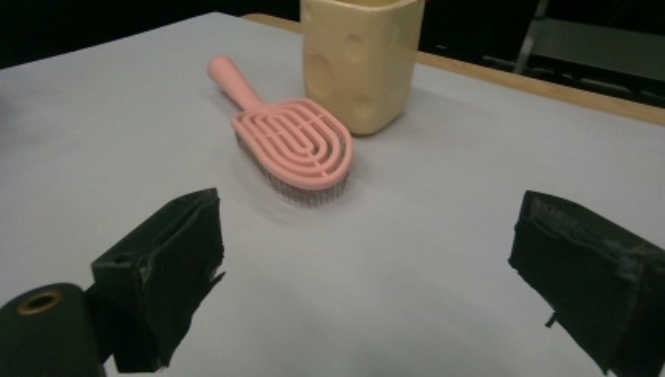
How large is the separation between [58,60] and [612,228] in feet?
1.953

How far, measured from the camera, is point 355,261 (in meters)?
0.212

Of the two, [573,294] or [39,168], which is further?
[39,168]

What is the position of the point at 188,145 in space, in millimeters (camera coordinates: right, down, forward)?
(-128, -38, 305)

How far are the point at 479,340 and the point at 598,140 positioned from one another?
251 millimetres

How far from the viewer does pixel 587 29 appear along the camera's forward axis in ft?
4.390

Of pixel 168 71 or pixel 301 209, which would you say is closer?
pixel 301 209

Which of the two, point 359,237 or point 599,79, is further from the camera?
point 599,79

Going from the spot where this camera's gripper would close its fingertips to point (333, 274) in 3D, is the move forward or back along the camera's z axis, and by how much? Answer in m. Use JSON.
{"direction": "forward", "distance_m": 0.092}

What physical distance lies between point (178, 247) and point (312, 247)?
6.09 inches

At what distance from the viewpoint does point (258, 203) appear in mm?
250

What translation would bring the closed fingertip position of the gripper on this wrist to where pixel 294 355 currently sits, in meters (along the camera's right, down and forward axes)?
(-0.028, 0.077, 0.057)

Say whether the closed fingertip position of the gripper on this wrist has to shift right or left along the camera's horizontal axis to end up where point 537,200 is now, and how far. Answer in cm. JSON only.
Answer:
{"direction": "right", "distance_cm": 4.1}

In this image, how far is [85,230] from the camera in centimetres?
23.0

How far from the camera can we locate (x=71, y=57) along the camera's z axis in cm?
46.0

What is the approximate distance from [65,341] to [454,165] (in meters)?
0.276

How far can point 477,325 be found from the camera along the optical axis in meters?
0.181

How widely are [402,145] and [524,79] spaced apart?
272 mm

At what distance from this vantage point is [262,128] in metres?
0.267

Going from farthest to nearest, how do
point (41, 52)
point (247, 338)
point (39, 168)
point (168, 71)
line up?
point (41, 52), point (168, 71), point (39, 168), point (247, 338)

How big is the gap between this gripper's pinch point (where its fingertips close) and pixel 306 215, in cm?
13.2

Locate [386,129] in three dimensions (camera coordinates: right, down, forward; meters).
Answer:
(0.052, -0.055, 0.325)

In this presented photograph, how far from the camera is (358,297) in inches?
7.62

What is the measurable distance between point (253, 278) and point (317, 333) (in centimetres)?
5.1

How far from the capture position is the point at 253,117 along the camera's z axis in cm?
28.6

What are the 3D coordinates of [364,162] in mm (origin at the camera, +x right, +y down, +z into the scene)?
(27, -21, 287)

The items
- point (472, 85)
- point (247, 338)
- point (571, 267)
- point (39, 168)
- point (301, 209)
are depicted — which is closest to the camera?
point (571, 267)
